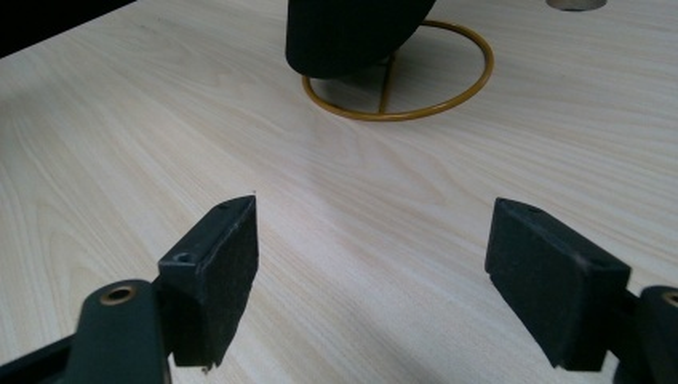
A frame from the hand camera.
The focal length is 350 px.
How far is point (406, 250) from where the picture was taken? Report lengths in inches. The depth is 7 inches.
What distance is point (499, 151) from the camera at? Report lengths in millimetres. Roughly 214 millimetres from the viewpoint.
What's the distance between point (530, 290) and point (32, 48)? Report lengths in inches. It's about 25 inches.
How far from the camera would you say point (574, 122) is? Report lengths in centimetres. The depth is 22 centimetres.
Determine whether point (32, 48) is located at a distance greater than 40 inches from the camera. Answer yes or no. no
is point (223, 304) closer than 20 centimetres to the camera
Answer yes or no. yes
